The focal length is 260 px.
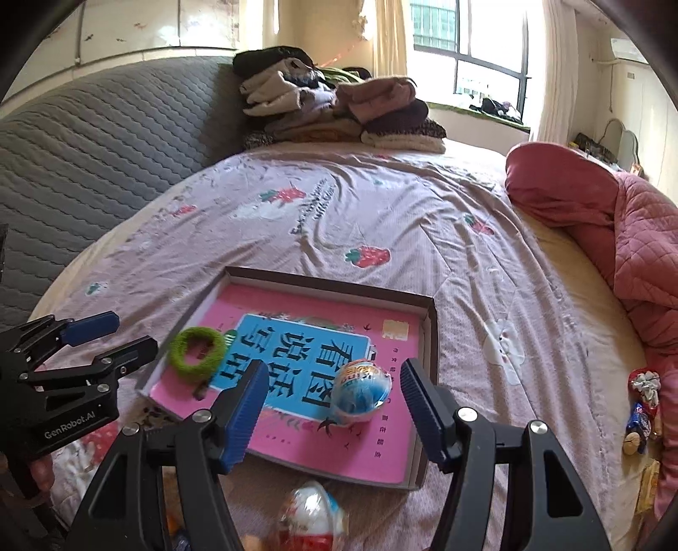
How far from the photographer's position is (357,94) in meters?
0.900

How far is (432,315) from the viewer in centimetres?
30.5

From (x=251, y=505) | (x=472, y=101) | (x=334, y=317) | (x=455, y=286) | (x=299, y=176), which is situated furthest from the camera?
(x=472, y=101)

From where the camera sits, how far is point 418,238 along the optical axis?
45.8cm

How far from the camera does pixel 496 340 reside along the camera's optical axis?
0.949 feet

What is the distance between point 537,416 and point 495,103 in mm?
3242

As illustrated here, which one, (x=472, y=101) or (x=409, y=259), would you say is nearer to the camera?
(x=409, y=259)

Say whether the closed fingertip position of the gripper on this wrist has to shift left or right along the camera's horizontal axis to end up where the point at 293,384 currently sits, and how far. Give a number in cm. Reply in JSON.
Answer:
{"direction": "left", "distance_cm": 4.7}

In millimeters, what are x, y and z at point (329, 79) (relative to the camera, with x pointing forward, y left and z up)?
(1194, 41, 1341)

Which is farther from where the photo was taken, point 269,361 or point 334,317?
point 334,317

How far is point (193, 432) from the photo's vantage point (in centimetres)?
6.5

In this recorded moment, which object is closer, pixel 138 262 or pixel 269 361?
pixel 269 361

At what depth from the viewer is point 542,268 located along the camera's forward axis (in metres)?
0.379

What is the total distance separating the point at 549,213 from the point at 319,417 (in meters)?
0.755

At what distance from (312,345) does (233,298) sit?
145 millimetres

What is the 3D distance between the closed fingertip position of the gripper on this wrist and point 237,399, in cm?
5.8

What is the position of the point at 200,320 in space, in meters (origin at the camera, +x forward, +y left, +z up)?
(0.327, 0.190, -0.033)

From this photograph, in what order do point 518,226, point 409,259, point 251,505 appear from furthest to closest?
point 518,226
point 409,259
point 251,505

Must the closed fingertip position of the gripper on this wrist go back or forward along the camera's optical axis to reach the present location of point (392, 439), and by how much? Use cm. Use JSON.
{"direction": "forward", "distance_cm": 8.5}

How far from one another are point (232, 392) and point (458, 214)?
1.880 ft

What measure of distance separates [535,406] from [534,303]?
189 mm

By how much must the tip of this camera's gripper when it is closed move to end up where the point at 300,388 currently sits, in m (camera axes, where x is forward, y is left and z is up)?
(0.130, 0.039, -0.060)

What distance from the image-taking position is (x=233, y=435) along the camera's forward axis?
0.071m

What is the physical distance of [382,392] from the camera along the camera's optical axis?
0.669 feet

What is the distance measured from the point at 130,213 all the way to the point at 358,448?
92.1 centimetres

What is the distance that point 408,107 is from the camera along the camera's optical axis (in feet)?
2.884

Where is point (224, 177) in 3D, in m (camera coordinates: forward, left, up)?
(0.714, 0.356, 0.378)
